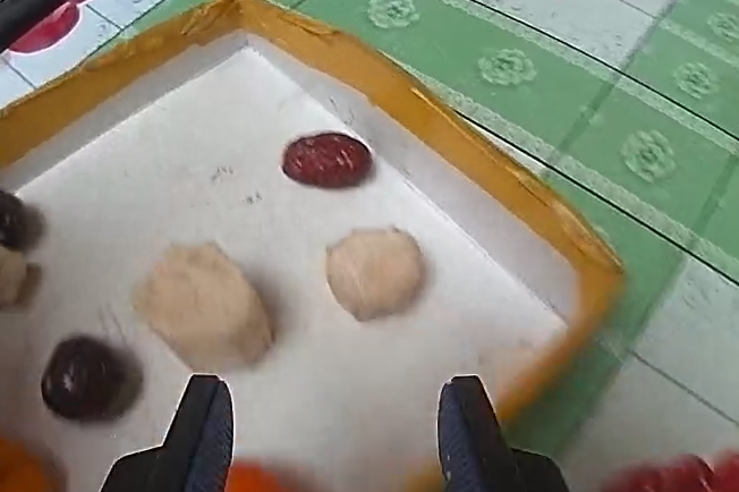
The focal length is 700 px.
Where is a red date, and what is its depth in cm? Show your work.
Pixel: (330, 161)
Endpoints: (282, 160), (372, 160)
Size in pixels = 372 - 282 = 90 px
Real size ~ 3.0 cm
Depth = focal length * real size / size in pixels = 700 * 3.0 / 90 = 23.3 cm
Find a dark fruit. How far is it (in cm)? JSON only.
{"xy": [84, 376], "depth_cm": 18.7}
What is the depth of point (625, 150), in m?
0.240
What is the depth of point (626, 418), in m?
0.186
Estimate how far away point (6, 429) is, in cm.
19.8
